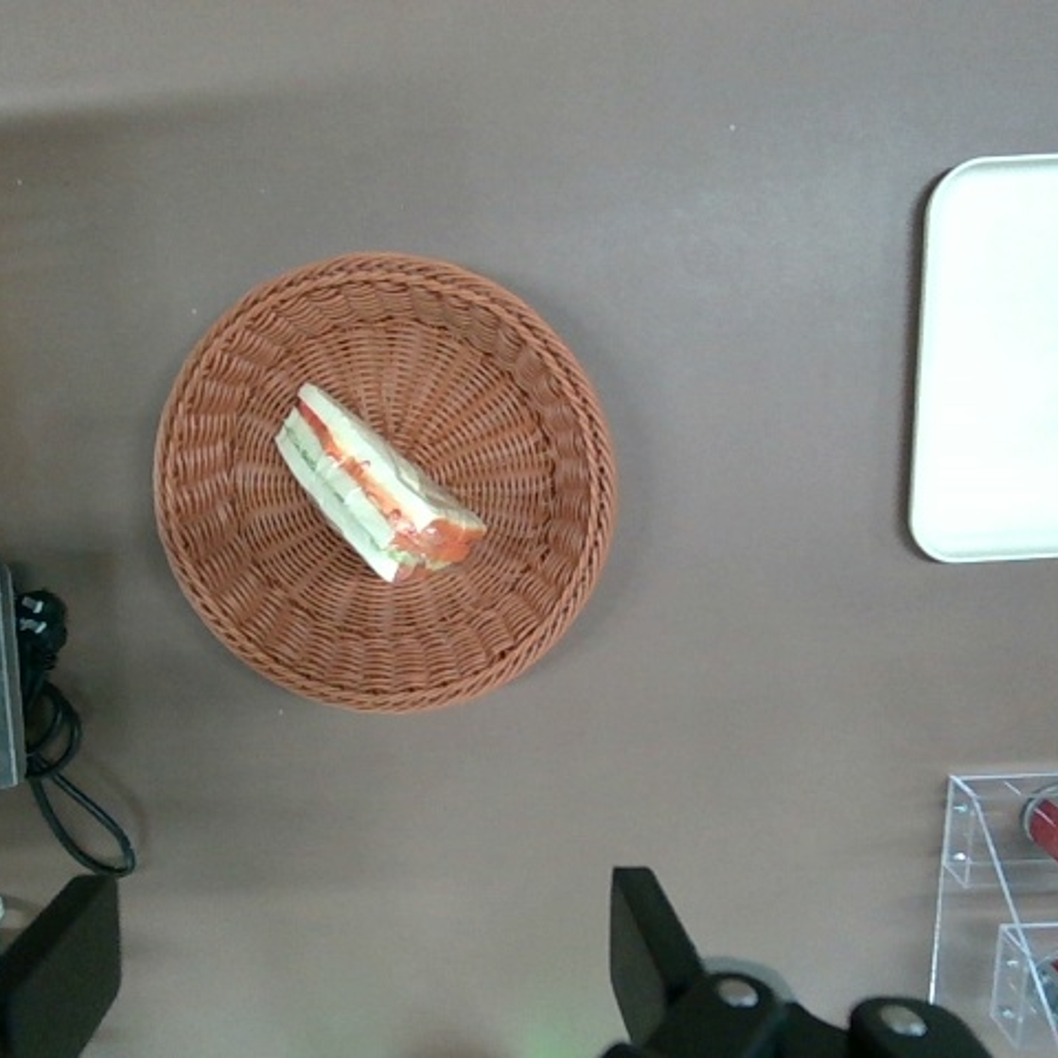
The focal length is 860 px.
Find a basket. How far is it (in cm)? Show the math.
Pixel: (230, 583)
Opposite edges: (385, 254), (385, 713)
Size in pixels = 713 - 254 = 459 px
Actual size ≈ 29.3 cm
Depth = focal length · actual size / size in pixels = 860 · 29.3 / 459 = 54.9 cm
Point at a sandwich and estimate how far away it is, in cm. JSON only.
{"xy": [378, 488], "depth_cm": 49.0}
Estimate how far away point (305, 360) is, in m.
0.565
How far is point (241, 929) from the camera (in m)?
0.673
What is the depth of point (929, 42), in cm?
53.4
